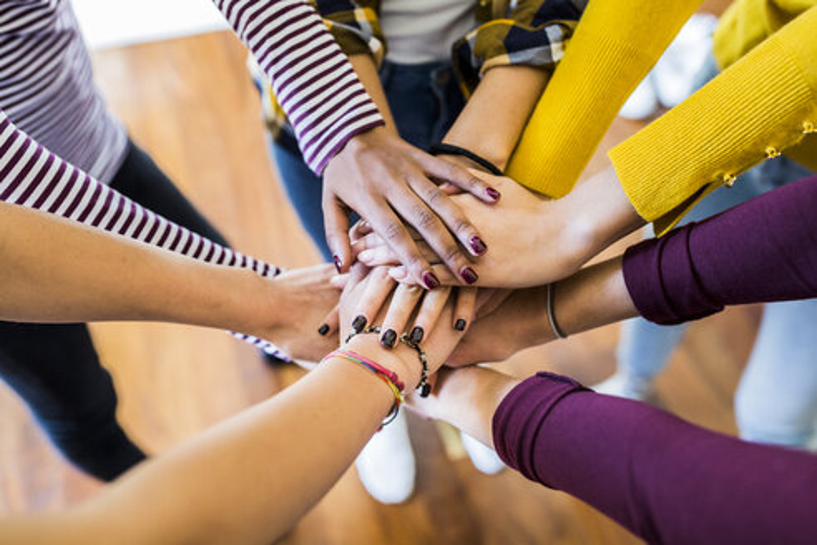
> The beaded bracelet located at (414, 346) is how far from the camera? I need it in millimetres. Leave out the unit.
582
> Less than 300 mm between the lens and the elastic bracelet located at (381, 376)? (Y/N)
N
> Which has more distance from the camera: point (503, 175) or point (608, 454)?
point (503, 175)
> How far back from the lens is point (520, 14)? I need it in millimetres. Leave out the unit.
635
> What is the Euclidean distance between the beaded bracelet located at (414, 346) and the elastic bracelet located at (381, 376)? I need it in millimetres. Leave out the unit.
55
